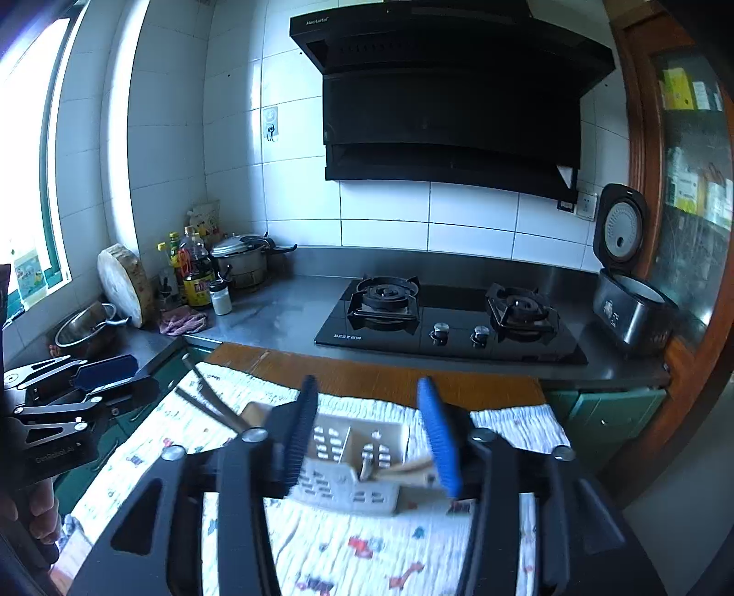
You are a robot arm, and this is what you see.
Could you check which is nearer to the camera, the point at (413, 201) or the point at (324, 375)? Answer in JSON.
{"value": "point at (324, 375)"}

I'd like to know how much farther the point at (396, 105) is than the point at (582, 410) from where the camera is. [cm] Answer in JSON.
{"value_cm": 17.5}

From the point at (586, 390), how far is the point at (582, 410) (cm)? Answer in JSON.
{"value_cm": 5.3}

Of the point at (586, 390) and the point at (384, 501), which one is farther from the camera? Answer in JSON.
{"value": "point at (586, 390)"}

